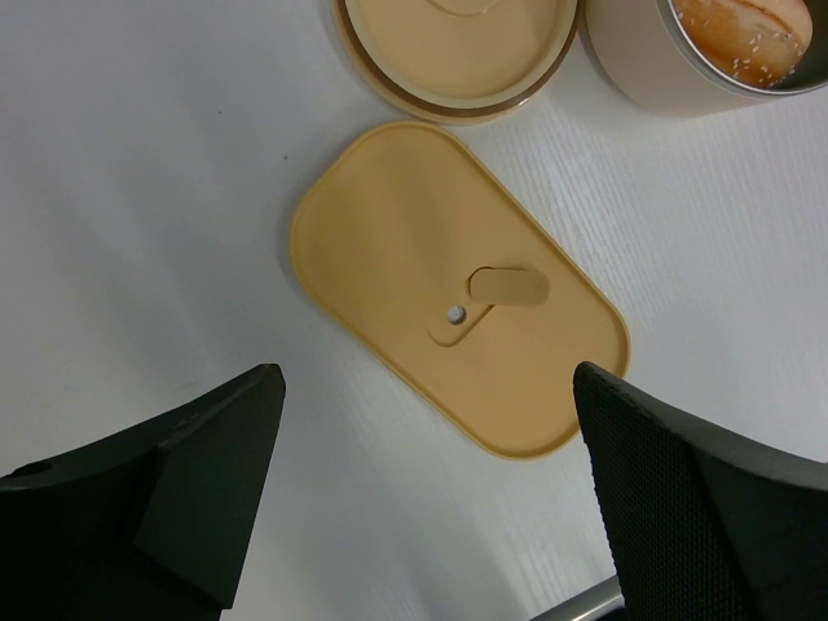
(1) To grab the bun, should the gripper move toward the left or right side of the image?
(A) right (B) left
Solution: (A) right
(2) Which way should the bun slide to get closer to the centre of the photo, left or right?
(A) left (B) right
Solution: (A) left
